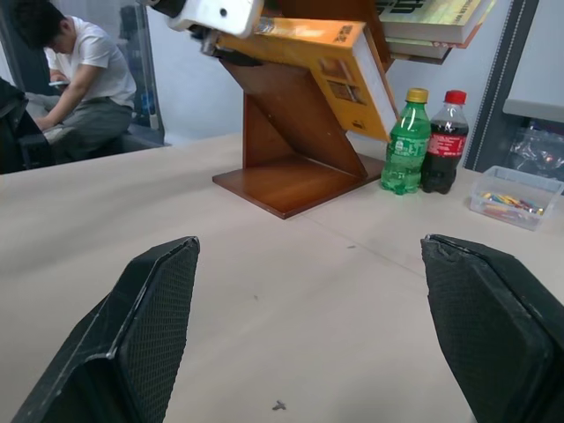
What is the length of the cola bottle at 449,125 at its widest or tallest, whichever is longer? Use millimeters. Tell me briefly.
close to 156 mm

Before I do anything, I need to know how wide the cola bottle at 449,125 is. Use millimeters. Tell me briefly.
About 52 mm.

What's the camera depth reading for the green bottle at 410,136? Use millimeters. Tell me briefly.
It's 519 mm away.

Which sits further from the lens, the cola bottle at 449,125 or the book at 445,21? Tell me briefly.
It's the cola bottle.

